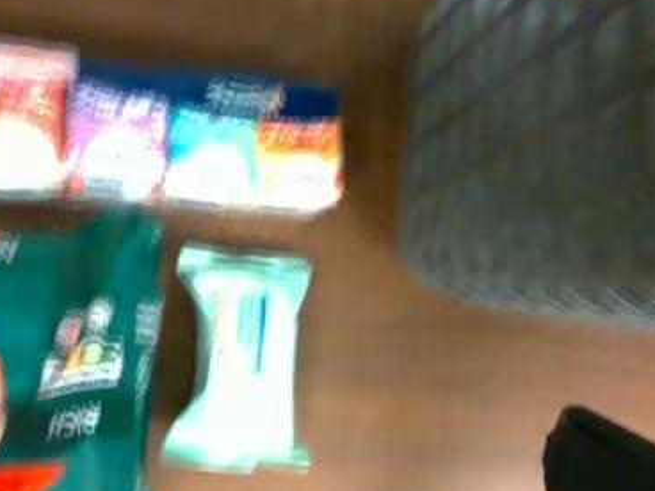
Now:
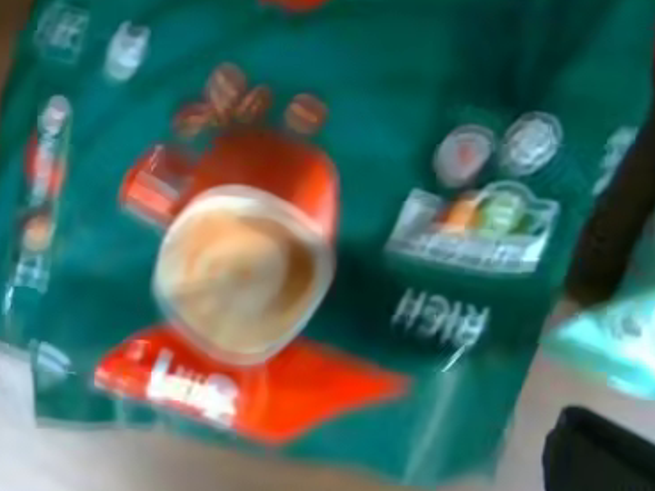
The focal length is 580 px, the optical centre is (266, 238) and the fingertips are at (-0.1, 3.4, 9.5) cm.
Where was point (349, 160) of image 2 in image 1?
[5, 349]
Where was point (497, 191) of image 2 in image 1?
[86, 344]
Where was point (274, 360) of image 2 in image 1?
out of view
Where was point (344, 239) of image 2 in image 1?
[10, 396]
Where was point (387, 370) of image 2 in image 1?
[50, 461]
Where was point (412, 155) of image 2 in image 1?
[42, 339]
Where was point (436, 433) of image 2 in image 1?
out of view
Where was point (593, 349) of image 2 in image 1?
[183, 444]
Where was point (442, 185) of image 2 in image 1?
[61, 353]
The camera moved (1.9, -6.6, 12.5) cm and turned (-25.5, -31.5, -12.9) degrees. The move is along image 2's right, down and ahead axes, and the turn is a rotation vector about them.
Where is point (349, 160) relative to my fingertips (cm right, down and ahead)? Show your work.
Match in image 1: (5, 349)
Lens distortion: small
With the camera's turn undone = (5, 349) rotated by (25.5, 31.5, 12.9) degrees = (353, 61)
Shift in y = 61 - 160 = -99 px
Pixels from centre = 61 - 238 = -177 px
Depth = (focal length · move down - pixels from centre · move ahead) / shift = (580 · (-6.6) - (-177) · 12.5) / (-99) = (-3828 - (-2212.5)) / (-99) = -1615.5 / (-99) = 16.3 cm
Right of the camera = (x - centre x) · depth / focal length = (349 - 266) · 16.3 / 580 = 2.3 cm
Down from the camera = (y - centre y) · depth / focal length = (160 - 238) · 16.3 / 580 = -2.2 cm
From the fingertips = (right, down, depth) - fingertips = (2.3, -2.2, 16.3) - (-0.1, 3.4, 9.5) = (2.4, -5.6, 6.8) cm
Between the fingers? no
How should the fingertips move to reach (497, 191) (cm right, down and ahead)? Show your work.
Match in image 1: (86, 344)
Lens distortion: small
With the camera's turn undone = (86, 344) rotated by (25.5, 31.5, 12.9) degrees = (427, 70)
Shift in y = 70 - 191 = -121 px
Pixels from centre = 70 - 238 = -168 px
Depth = (focal length · move down - pixels from centre · move ahead) / shift = (580 · (-6.6) - (-168) · 12.5) / (-121) = (-3828 - (-2100)) / (-121) = -1728 / (-121) = 14.3 cm
Right of the camera = (x - centre x) · depth / focal length = (497 - 266) · 14.3 / 580 = 5.7 cm
Down from the camera = (y - centre y) · depth / focal length = (191 - 238) · 14.3 / 580 = -1.2 cm
From the fingertips = (right, down, depth) - fingertips = (5.7, -1.2, 14.3) - (-0.1, 3.4, 9.5) = (5.8, -4.6, 4.8) cm
Between the fingers? no
